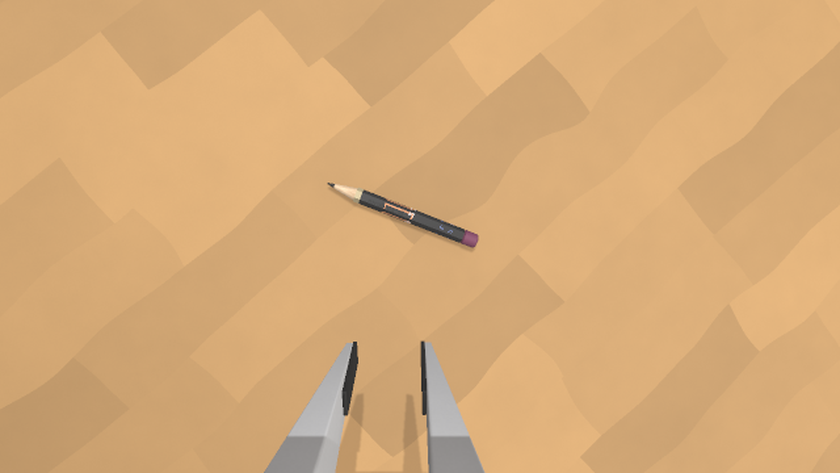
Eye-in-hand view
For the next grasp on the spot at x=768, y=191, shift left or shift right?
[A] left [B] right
B
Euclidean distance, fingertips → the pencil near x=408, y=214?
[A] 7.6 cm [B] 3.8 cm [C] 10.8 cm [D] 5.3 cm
C
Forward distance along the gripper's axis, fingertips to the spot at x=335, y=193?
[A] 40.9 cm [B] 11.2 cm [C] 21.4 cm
B
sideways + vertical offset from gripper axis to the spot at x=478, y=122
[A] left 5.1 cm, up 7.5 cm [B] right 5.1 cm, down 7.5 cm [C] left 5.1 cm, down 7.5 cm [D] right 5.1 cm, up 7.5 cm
D
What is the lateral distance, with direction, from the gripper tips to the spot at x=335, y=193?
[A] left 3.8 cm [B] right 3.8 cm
A
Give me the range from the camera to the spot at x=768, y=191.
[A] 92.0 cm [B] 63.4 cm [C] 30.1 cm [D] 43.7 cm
C
